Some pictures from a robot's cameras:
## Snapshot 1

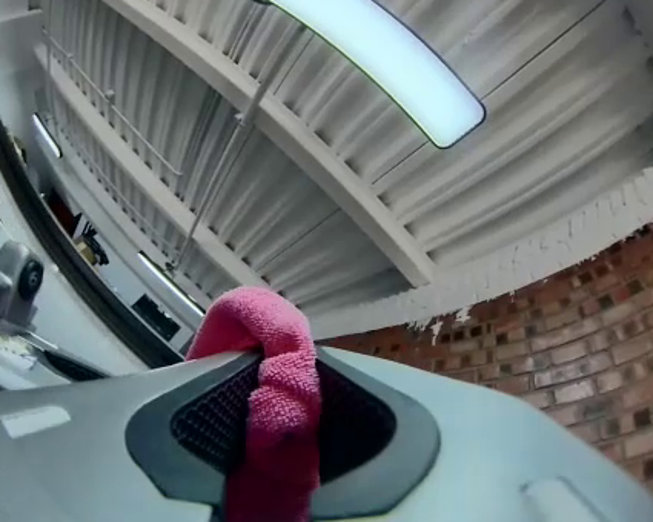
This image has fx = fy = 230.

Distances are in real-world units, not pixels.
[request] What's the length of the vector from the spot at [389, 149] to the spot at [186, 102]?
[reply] 136.2 centimeters
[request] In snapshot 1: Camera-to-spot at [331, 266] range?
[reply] 184.6 centimeters
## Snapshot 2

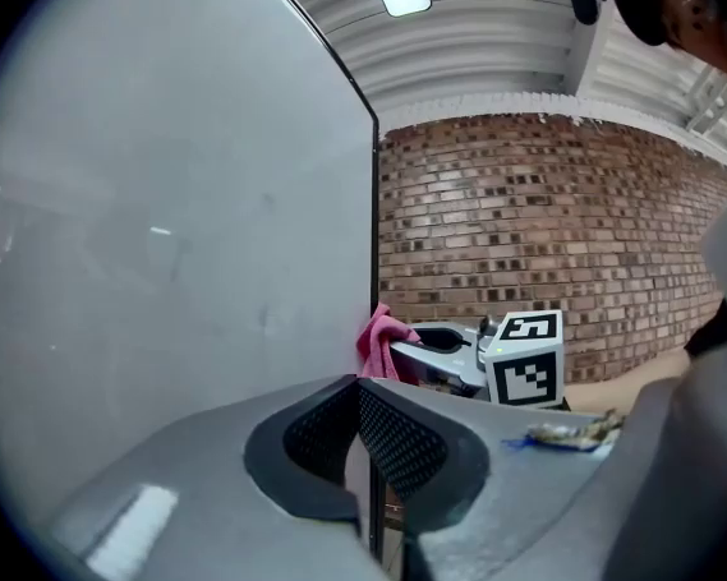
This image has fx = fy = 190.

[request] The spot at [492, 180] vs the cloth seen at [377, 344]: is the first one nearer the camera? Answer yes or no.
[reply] No
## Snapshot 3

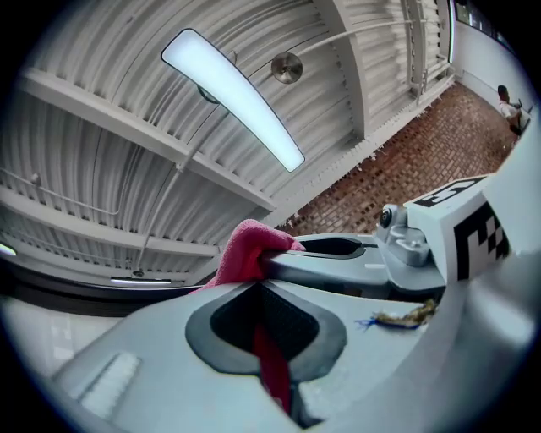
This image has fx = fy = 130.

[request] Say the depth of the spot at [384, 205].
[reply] 110.3 centimeters
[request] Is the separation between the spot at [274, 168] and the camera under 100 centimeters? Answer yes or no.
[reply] No
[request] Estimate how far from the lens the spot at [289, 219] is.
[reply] 172.4 centimeters
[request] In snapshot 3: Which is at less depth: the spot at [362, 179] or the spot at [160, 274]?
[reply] The spot at [362, 179]
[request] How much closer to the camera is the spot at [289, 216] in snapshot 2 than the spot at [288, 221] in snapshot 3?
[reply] 157.6 centimeters
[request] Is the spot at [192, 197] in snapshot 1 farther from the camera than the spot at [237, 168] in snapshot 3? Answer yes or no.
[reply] Yes
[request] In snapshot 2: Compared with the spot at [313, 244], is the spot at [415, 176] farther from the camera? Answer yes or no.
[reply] Yes
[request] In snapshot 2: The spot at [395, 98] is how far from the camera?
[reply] 104.1 centimeters
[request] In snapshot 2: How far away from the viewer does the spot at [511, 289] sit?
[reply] 65.9 centimeters
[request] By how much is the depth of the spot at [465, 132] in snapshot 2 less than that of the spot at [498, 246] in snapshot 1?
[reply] 44.5 centimeters
